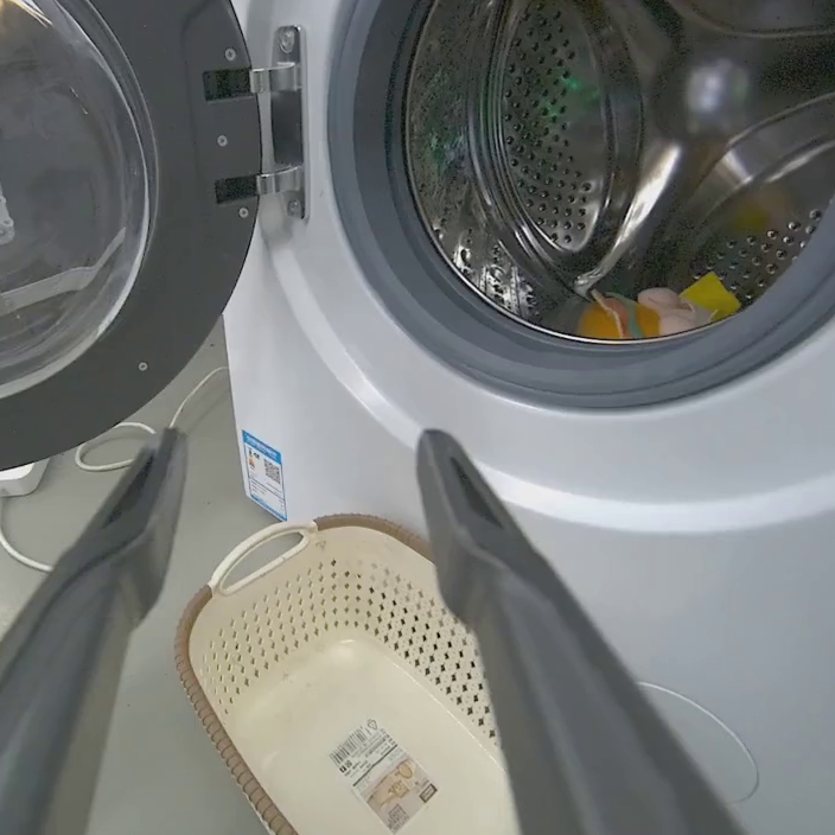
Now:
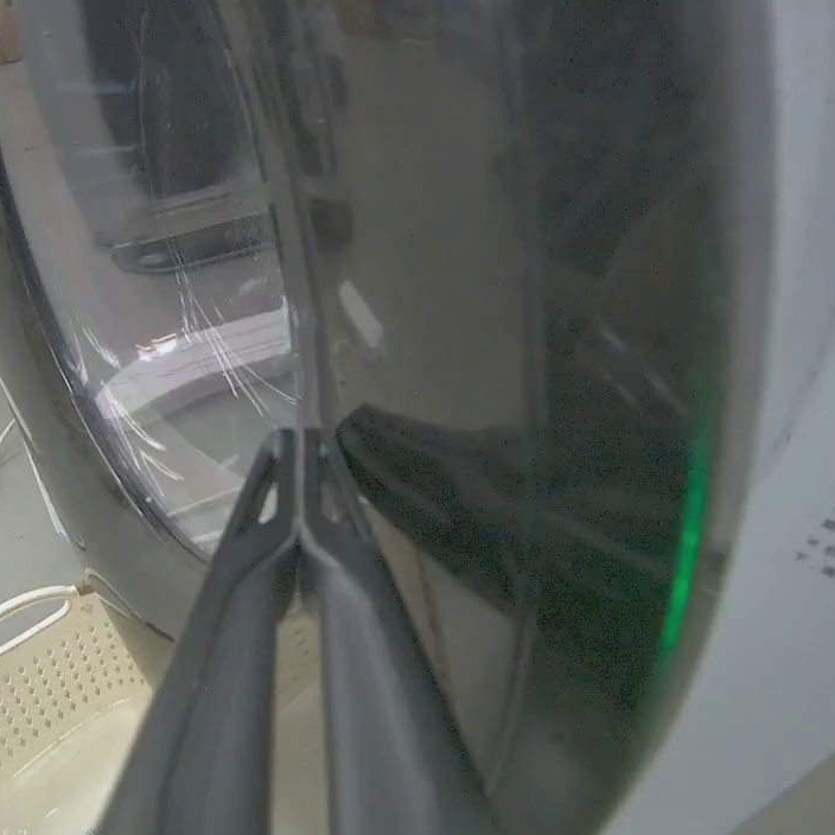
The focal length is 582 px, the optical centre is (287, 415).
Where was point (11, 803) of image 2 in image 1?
[252, 727]
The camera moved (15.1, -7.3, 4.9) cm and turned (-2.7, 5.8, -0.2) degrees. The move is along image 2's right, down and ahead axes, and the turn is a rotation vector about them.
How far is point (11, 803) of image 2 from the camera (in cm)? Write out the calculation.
Match in image 1: (252, 727)
Lens distortion: too large to triangulate
Estimated depth ≈ 49.1 cm
